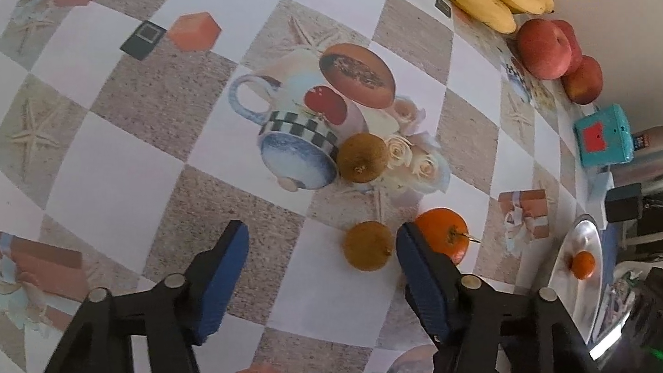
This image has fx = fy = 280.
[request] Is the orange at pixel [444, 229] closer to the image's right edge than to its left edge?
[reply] Yes.
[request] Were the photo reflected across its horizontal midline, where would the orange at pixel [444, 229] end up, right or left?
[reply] Right.
